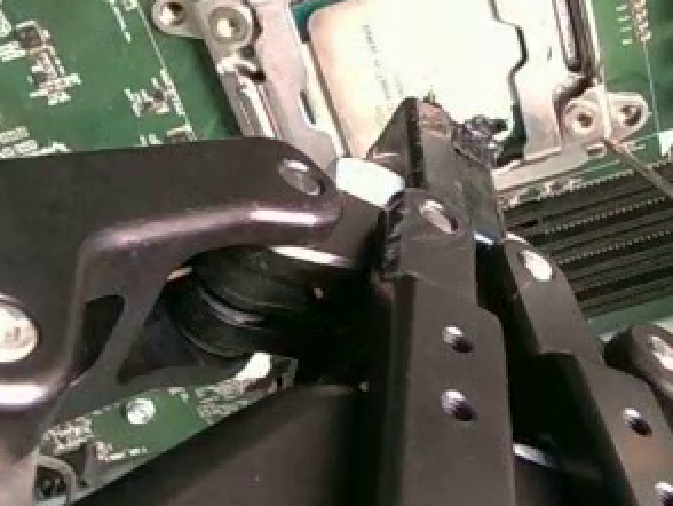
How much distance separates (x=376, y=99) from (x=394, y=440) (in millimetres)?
136

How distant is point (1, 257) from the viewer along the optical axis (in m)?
0.079

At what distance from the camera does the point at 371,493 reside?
2.88 inches

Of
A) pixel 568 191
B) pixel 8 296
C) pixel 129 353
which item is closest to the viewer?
pixel 8 296

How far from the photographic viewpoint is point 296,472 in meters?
0.080

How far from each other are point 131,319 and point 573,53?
138 mm

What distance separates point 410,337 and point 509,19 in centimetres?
12.2

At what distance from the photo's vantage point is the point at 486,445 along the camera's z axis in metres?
0.080

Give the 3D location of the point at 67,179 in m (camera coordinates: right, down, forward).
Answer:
(-0.027, -0.007, 0.092)

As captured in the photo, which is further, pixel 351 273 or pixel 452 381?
pixel 351 273

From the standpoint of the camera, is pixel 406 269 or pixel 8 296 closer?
pixel 8 296

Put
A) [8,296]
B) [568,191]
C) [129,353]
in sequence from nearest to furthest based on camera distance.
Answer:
[8,296] → [129,353] → [568,191]

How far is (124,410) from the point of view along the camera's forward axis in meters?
0.256

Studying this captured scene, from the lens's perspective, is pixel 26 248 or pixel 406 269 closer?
pixel 26 248

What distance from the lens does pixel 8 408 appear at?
0.069m

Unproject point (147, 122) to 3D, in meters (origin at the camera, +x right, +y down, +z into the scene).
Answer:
(-0.044, -0.031, 0.214)

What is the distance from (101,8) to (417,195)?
107 mm

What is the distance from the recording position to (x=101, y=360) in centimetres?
9.8

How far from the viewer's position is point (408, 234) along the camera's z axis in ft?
0.380

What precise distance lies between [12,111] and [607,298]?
158 millimetres

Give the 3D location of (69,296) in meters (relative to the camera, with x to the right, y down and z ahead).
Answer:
(-0.023, 0.004, 0.079)

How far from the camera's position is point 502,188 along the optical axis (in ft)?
0.729

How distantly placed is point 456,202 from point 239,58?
8.6 centimetres
